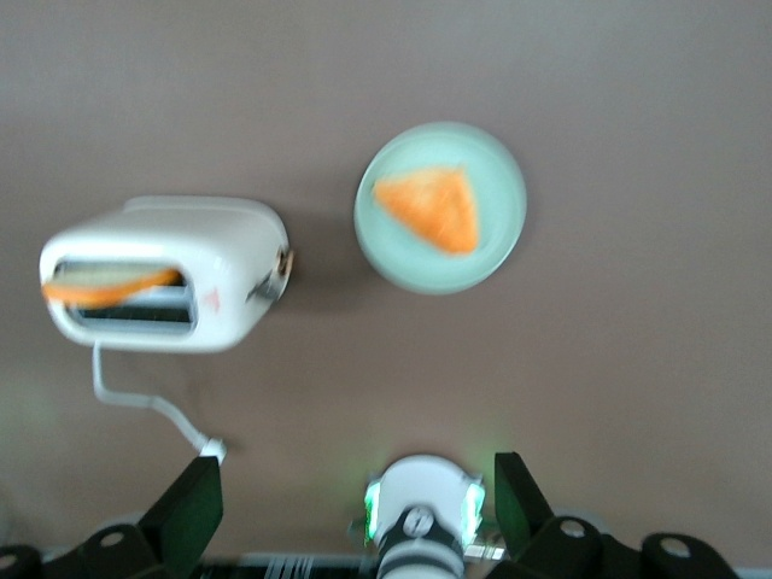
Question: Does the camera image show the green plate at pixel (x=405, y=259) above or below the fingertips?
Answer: above

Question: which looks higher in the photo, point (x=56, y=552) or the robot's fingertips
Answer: the robot's fingertips

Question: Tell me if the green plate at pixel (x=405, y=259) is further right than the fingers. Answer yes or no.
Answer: yes

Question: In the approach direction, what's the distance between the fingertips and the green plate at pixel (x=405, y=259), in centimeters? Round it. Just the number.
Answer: 44

